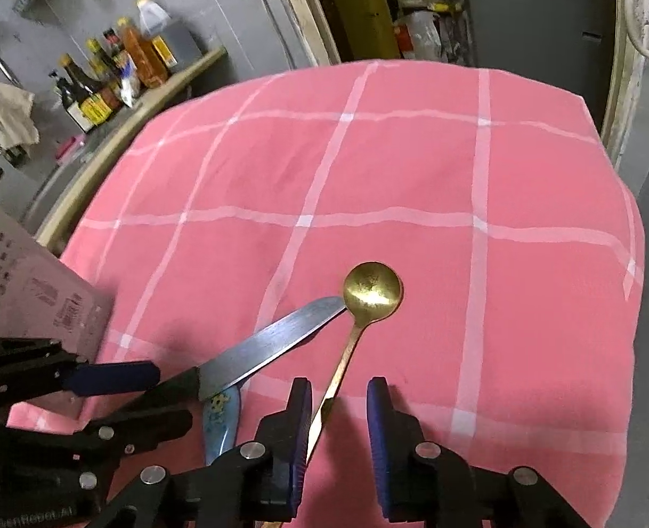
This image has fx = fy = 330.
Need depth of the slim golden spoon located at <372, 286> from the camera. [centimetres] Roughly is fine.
14
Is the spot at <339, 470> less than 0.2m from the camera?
Yep.
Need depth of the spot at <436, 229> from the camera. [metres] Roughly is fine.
0.15
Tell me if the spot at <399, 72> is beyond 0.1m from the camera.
Yep.
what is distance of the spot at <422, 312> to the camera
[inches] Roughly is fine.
5
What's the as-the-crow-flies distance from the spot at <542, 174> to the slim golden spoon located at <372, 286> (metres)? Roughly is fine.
0.12
